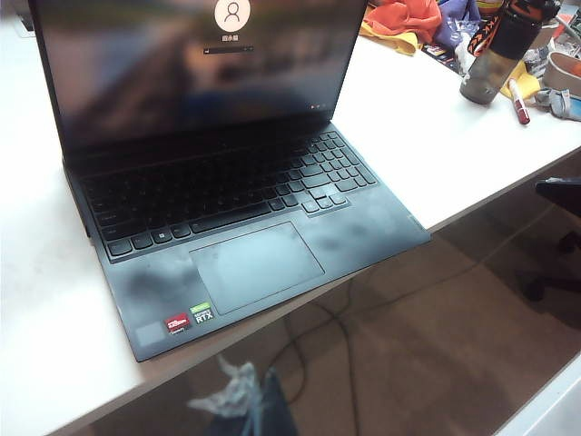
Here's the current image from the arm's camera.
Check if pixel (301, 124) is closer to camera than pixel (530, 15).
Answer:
Yes
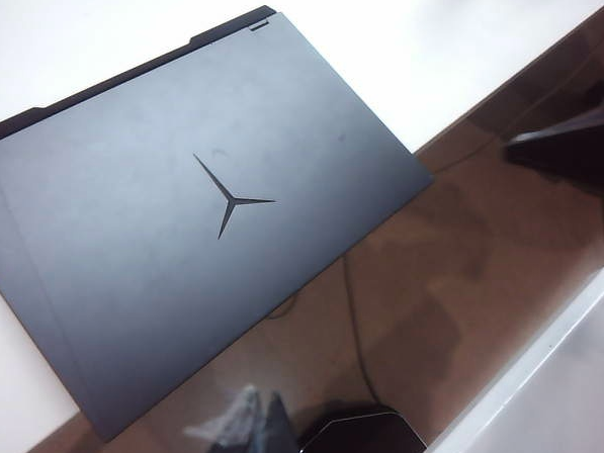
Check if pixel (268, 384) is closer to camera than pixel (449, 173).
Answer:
Yes
